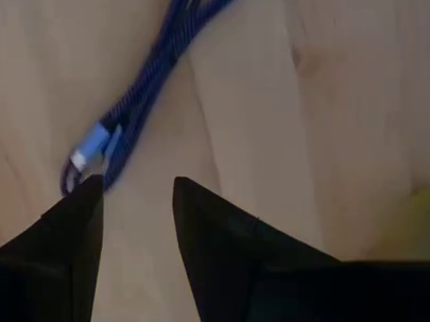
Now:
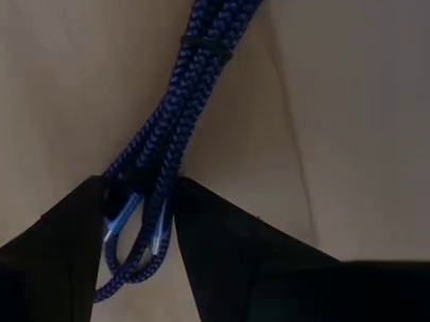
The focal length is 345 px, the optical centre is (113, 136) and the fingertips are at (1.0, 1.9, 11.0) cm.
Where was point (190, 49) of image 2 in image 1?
[155, 54]
